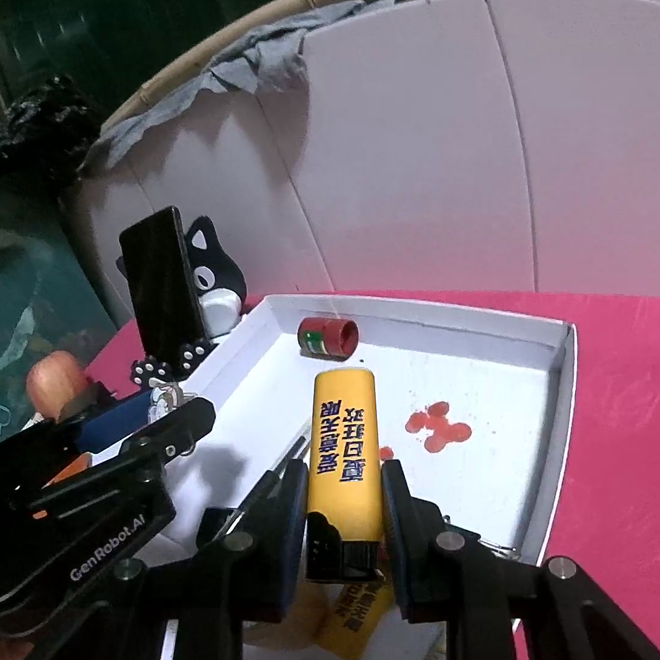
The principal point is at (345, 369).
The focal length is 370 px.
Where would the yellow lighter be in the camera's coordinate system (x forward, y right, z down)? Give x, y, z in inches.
3.9, 0.0, 1.7
